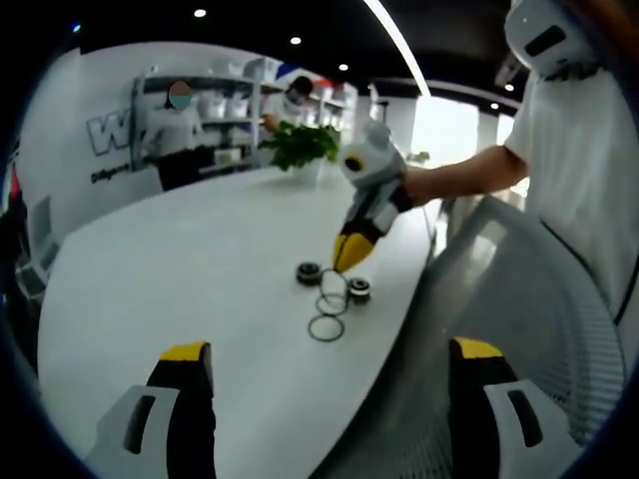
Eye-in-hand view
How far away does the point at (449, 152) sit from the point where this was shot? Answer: 4.06m
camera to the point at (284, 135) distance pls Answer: 0.87m
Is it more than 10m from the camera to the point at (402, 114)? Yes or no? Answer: no
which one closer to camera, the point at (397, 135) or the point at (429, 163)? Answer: the point at (429, 163)
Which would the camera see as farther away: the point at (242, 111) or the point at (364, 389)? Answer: the point at (242, 111)
